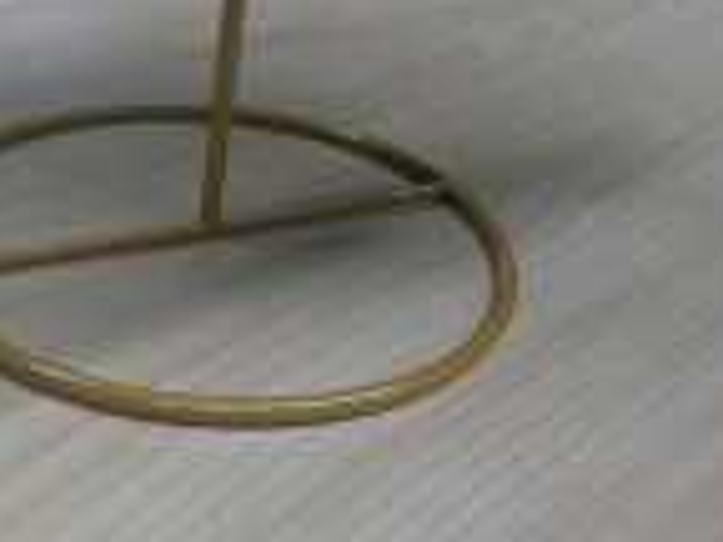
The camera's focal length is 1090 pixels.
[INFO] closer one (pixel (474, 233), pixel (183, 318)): Pixel (183, 318).
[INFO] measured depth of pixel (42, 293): 25.2 cm.
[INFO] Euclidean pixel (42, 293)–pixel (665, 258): 17.3 cm.
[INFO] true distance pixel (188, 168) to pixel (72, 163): 3.4 cm.
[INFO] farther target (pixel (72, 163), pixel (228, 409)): Pixel (72, 163).
